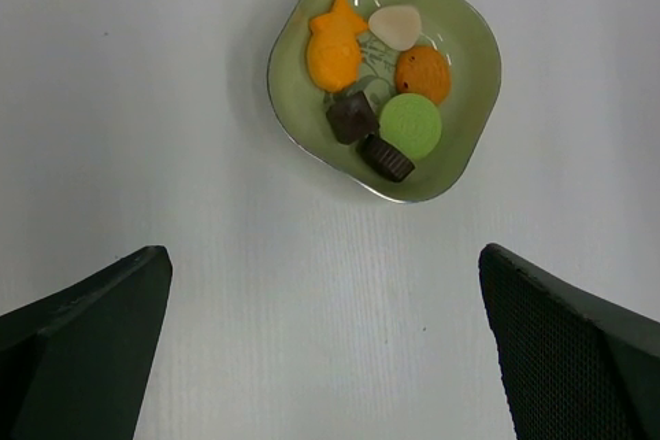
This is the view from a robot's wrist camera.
<question>On which side of the gripper does the orange round at [423, 69] appear in the picture, right or left?</question>
<answer>Right</answer>
<question>Is it necessary for the green round at [411, 126] to move right to become aligned with the motionless gripper? Yes or no?</question>
<answer>No</answer>
<question>gripper goes 0.4 metres forward, fingertips past the green round at [411, 126]? Yes or no?</question>
<answer>Yes</answer>
<question>Say the robot moves its gripper 0.09 metres forward in the direction it's pointing. Would the fingertips end up short of where they'd be level with the orange round at [423, 69]? Yes or no?</question>
<answer>Yes</answer>
